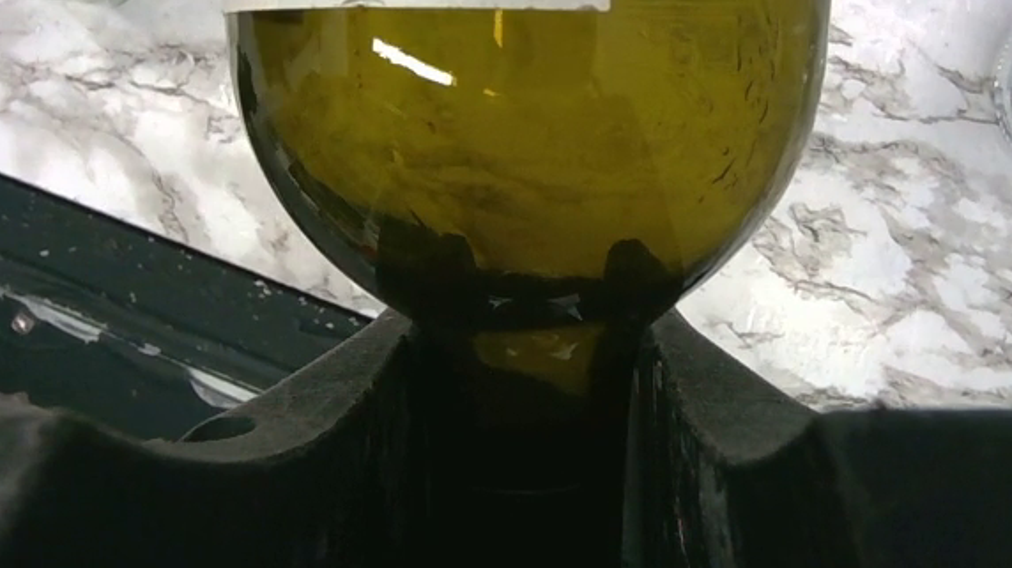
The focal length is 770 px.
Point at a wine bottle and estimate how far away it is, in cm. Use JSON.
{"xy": [531, 22], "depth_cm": 8.1}
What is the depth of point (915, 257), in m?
0.35
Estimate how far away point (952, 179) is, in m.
0.35
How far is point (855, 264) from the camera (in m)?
0.36
